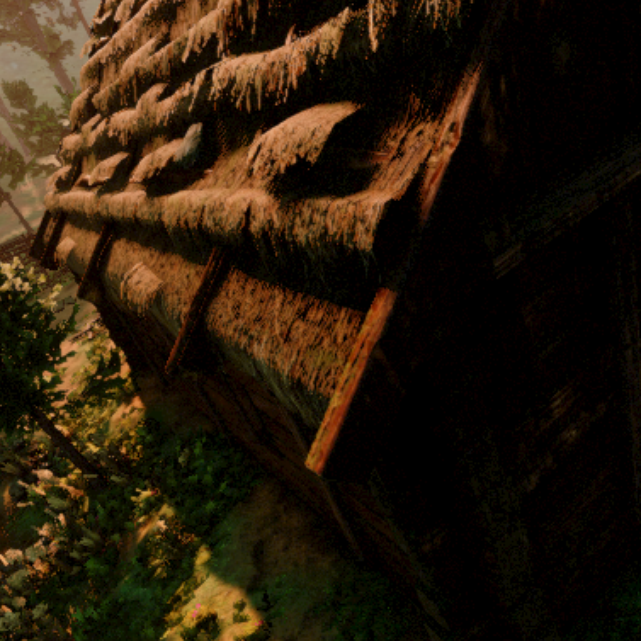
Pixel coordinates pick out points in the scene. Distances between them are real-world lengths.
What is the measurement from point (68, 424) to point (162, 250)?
10338 millimetres

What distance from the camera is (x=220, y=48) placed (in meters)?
5.74

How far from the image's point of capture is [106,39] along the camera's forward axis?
37.2 ft

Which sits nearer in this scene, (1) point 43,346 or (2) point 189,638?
(2) point 189,638

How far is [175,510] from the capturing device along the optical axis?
8.95 metres

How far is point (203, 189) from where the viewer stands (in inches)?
194

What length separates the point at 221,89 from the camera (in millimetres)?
4786

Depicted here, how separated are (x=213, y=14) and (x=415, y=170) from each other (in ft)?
13.7

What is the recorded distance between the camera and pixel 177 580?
7.26 meters

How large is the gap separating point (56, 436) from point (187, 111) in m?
7.26

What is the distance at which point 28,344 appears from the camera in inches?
357

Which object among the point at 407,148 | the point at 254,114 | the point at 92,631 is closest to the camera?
the point at 407,148

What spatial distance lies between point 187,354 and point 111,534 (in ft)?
23.2

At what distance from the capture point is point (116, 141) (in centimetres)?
849

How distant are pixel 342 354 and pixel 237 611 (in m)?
4.77

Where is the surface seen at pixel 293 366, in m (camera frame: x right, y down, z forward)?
(-0.14, 0.28, 3.11)

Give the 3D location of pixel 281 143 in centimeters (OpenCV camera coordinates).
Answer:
(-21, -102, 341)

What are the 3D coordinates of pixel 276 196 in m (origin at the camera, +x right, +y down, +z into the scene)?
(-0.25, -0.74, 3.54)

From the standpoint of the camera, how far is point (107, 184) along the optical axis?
27.4ft

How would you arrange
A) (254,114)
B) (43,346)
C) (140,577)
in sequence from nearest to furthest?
(254,114)
(140,577)
(43,346)

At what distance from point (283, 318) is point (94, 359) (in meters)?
14.7

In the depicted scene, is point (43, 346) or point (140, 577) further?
point (43, 346)

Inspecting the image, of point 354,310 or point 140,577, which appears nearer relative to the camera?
point 354,310
